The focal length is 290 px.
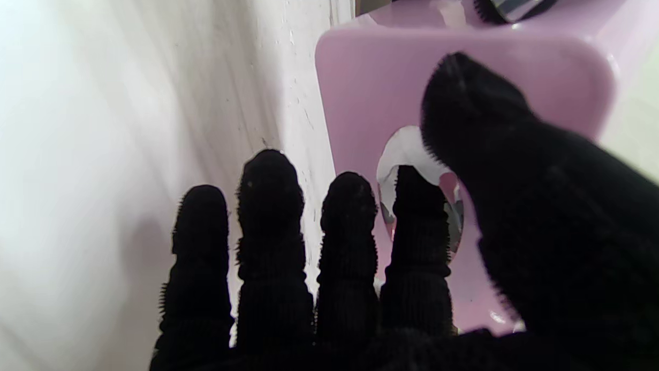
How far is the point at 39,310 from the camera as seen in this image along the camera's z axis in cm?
9.5

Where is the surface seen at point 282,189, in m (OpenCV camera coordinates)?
(-0.015, 0.001, 0.091)

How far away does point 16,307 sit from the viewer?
90 mm

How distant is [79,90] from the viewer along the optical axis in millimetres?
108

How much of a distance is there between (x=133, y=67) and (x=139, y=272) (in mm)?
91

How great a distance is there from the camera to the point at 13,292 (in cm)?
8.9

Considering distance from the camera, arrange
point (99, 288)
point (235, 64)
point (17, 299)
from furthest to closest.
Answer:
point (235, 64) → point (99, 288) → point (17, 299)

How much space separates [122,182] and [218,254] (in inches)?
2.38

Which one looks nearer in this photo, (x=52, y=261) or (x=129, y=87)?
(x=52, y=261)

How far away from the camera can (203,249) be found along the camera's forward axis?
97 mm

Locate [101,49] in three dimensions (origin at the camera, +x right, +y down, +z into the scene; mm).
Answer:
(-91, -54, 116)

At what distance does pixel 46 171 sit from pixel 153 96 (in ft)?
0.186

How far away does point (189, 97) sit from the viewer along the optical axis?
159 mm

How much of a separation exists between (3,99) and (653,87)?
0.654m

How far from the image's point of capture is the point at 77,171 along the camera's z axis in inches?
4.21

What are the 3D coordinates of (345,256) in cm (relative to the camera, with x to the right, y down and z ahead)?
(0.5, 2.4, 10.0)

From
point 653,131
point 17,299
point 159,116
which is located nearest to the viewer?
point 17,299

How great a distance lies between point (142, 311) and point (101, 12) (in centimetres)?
12.8

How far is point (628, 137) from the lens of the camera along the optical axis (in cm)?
42.5

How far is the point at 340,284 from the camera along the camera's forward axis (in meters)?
0.097

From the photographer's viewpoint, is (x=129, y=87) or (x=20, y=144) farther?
(x=129, y=87)

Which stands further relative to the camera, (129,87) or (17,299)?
(129,87)

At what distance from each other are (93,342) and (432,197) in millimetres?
142
